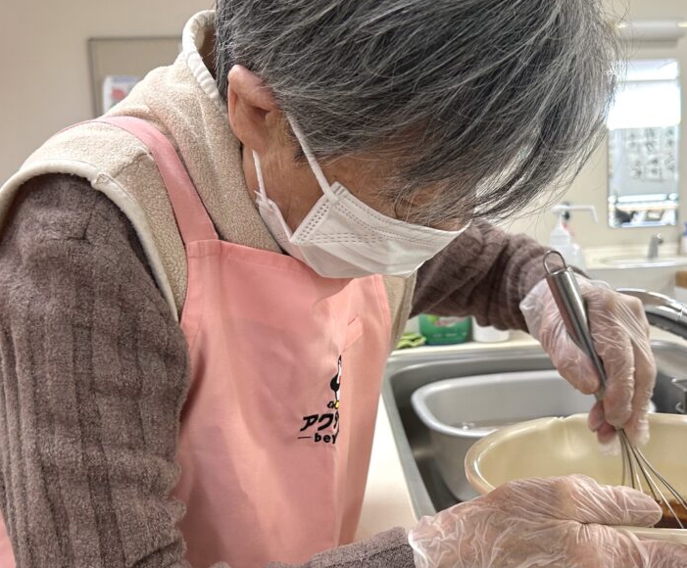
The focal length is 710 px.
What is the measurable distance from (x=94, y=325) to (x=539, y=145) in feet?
1.06

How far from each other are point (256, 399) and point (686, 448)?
465 millimetres

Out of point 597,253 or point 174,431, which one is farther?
point 597,253

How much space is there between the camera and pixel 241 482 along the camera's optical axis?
59 cm

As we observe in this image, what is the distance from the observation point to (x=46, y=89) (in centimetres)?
319

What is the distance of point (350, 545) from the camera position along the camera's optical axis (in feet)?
1.69

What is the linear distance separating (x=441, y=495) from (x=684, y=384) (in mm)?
432

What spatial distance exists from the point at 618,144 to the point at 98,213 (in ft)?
10.4

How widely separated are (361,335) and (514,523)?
0.90 feet

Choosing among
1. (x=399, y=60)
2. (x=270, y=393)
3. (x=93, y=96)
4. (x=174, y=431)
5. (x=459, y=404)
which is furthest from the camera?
(x=93, y=96)

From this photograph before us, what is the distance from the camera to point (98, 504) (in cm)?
44

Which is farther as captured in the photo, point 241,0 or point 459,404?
point 459,404

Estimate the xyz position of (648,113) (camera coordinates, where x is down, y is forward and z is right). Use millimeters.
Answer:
(-787, 3244, 1403)

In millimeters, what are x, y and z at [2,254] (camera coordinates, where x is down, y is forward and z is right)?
(-21, 500, -240)

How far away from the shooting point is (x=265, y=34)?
1.58 ft

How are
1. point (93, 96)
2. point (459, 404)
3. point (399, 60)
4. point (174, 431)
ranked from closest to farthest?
1. point (399, 60)
2. point (174, 431)
3. point (459, 404)
4. point (93, 96)

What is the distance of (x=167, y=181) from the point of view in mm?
546

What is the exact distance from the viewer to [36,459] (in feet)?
1.44

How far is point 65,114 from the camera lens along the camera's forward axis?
322 centimetres

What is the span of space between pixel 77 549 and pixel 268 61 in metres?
0.34

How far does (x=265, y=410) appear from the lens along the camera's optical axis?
2.03 feet

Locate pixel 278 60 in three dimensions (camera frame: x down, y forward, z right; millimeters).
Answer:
(-152, 481, -44)

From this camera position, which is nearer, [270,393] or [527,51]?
[527,51]
